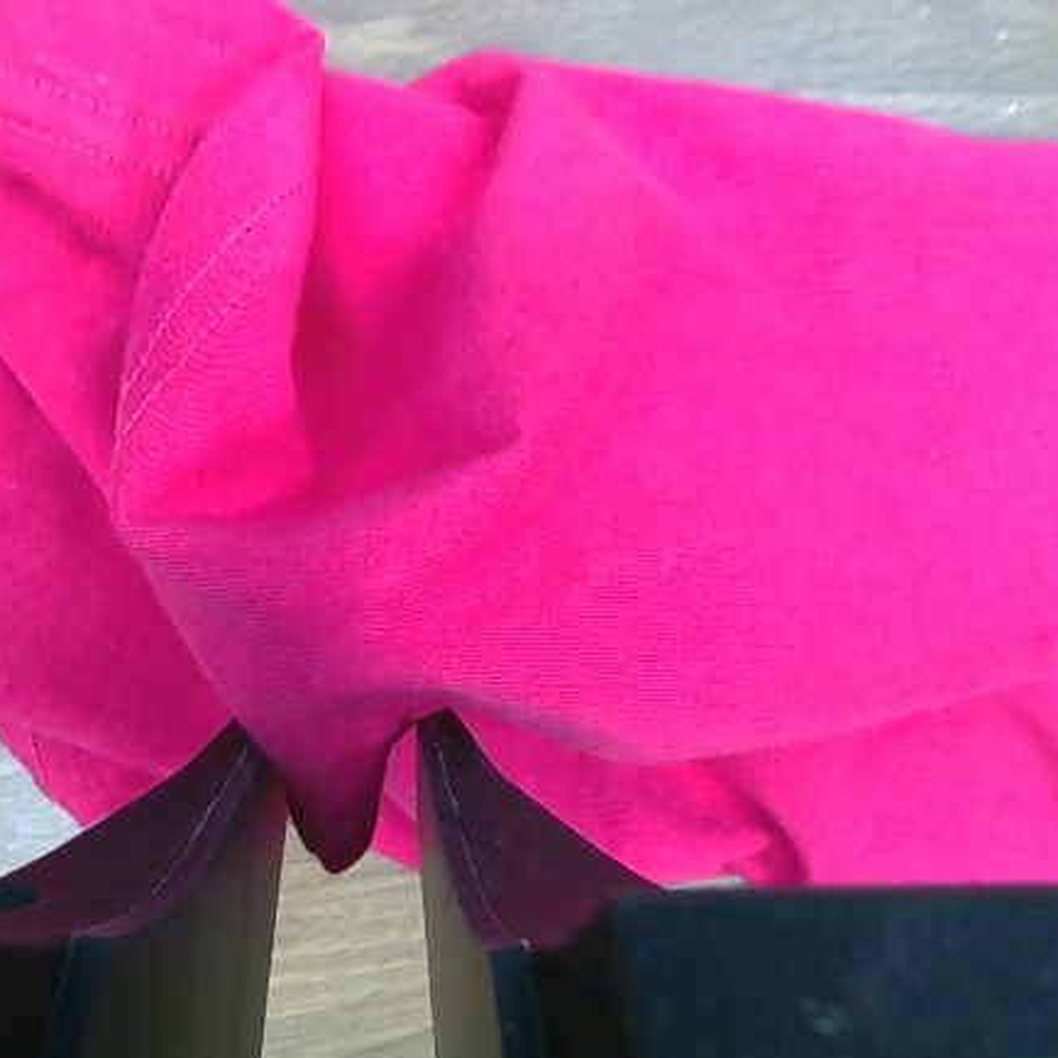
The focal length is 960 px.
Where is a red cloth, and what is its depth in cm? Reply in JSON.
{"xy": [142, 377], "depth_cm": 13.9}
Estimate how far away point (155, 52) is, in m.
0.15
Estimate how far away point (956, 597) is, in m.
0.17
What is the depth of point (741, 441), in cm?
16.3
